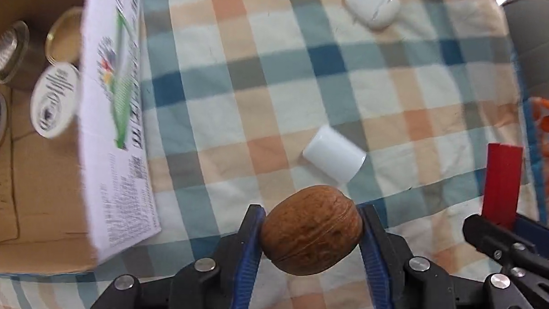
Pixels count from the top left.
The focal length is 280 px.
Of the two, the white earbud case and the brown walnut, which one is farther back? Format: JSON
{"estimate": "white earbud case"}

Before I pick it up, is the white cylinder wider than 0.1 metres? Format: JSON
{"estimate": false}

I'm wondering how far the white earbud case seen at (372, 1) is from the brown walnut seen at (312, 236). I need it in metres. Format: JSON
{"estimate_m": 0.230}

